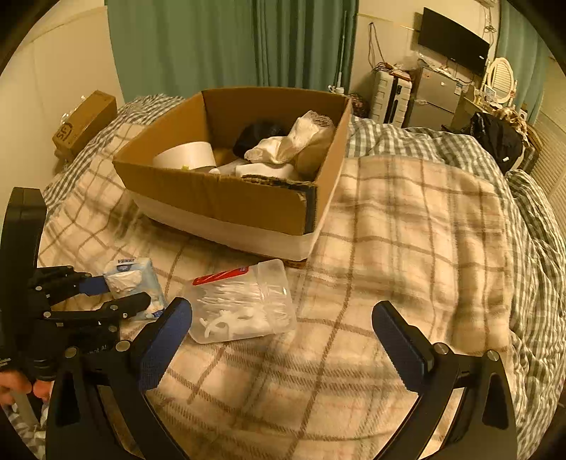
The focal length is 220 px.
Is it more than 51cm from the camera to the surface at (177, 270)? True or false?
Answer: False.
Tell me the distance from the viewpoint to the surface at (211, 253). [centimetres] Leave out the unit.
Answer: 22.3
What's the distance between the surface at (269, 174) and the surface at (179, 405)? [centimetres] Leave out the unit.
Answer: 22.7
Need depth of the surface at (231, 182) from the camera. [centimetres] Leave out the unit.
Answer: 13.6
What is the range offset of the surface at (349, 153) behind the surface at (269, 174)? [centimetres] Leave out the unit.
Answer: 10.6
Distance of the surface at (441, 184) from the lens? [centimetres] Leave out the unit.
Answer: 23.0
How far back from the lens is the surface at (179, 405)? [centimetres] Leave out the unit.
Answer: 12.5
